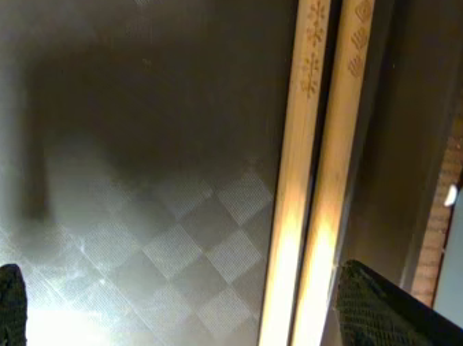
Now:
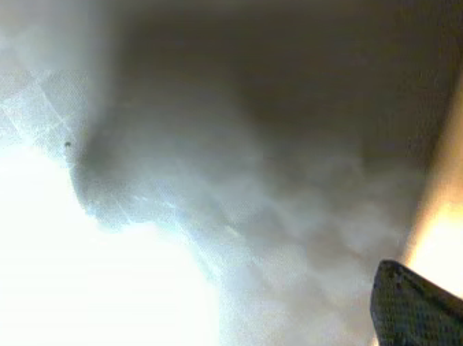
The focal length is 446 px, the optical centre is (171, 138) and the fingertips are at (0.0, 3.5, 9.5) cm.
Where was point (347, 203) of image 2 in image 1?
[212, 236]
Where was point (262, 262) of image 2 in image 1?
[142, 312]
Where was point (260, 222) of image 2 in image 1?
[132, 268]
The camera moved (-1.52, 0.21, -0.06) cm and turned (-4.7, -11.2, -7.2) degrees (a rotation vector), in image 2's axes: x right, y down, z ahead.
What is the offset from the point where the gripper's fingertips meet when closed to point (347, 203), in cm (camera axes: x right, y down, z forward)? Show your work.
Match in image 1: (212, 236)
Lens distortion: small
Corrected for the turn = (212, 236) rotated by (4.7, 11.2, 7.2) degrees = (290, 211)
Disparity in x = 290 − 347 = -57 px
Pixels from centre = 290 − 171 = 119 px
Depth = (focal length × move right − pixels from centre × move ahead) / disparity = (446 × (-1.52) − 119 × (-0.06)) / (-57) = (-677.92 − (-7.14)) / (-57) = -670.78 / (-57) = 11.8 cm
Right of the camera = (x − centre x) × depth / focal length = (347 − 171) × 11.8 / 446 = 4.7 cm
Down from the camera = (y − centre y) × depth / focal length = (203 − 138) × 11.8 / 446 = 1.7 cm
From the fingertips = (right, down, depth) − fingertips = (4.7, 1.7, 11.8) − (0.0, 3.5, 9.5) = (4.7, -1.8, 2.3) cm
If I closed now, would that point be between the fingertips? no
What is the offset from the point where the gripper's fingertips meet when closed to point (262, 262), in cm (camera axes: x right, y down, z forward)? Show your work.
Match in image 1: (142, 312)
Lens distortion: small
Corrected for the turn = (142, 312) rotated by (4.7, 11.2, 7.2) degrees = (210, 272)
Disparity in x = 210 − 262 = -52 px
Pixels from centre = 210 − 171 = 39 px
Depth = (focal length × move right − pixels from centre × move ahead) / disparity = (446 × (-1.52) − 39 × (-0.06)) / (-52) = (-677.92 − (-2.34)) / (-52) = -675.58 / (-52) = 13.0 cm
Right of the camera = (x − centre x) × depth / focal length = (262 − 171) × 13.0 / 446 = 2.7 cm
Down from the camera = (y − centre y) × depth / focal length = (262 − 138) × 13.0 / 446 = 3.6 cm
From the fingertips = (right, down, depth) − fingertips = (2.7, 3.6, 13.0) − (0.0, 3.5, 9.5) = (2.7, 0.1, 3.5) cm
If I closed now, would that point be between the fingertips? no
